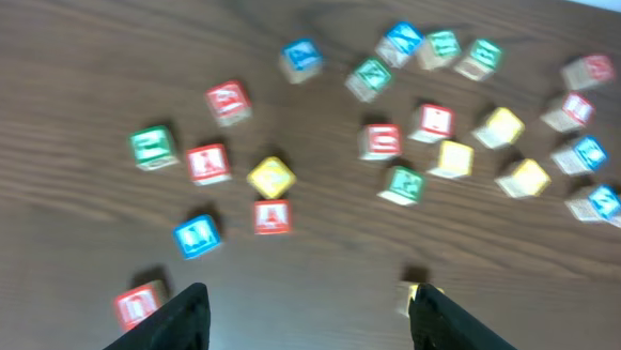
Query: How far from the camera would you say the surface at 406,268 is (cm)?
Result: Approx. 36.1 cm
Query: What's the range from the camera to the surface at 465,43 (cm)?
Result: Approx. 41.8 cm
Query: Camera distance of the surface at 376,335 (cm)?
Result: Approx. 34.5 cm
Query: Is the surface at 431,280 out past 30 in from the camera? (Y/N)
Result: N
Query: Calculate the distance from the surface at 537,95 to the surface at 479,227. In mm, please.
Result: Approx. 182 mm
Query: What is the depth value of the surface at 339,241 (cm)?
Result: Approx. 35.5 cm
